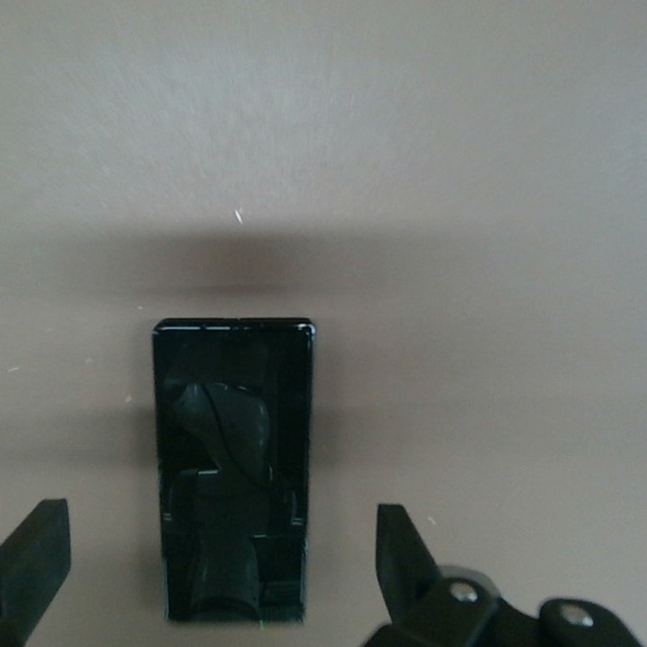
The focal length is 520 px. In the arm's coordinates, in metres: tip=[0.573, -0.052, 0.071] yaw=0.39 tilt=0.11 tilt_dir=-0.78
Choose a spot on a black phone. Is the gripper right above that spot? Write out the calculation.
Black phone: pixel (233, 378)
Spot straight below the gripper: (229, 424)
Offset right in the picture ≈ 0.002 m
Offset up in the picture ≈ 0.022 m
Picture right, in the arm's axes = (cos(yaw), sin(yaw)) = (cos(0.39), sin(0.39)) = (0.925, 0.380)
Picture up, in the arm's axes = (-sin(yaw), cos(yaw)) = (-0.380, 0.925)
Move = offset right · picture right + offset up · picture up = 0.002 · (0.925, 0.380) + 0.022 · (-0.380, 0.925) = (-0.007, 0.021) m
Goal = tip + move = (0.573, -0.052) + (-0.007, 0.021) = (0.566, -0.031) m
Distance to move = √((-0.007)² + 0.021²) = 0.022 m
Lined up (within 0.02 m)? 0.022 ≥ 0.02, so no
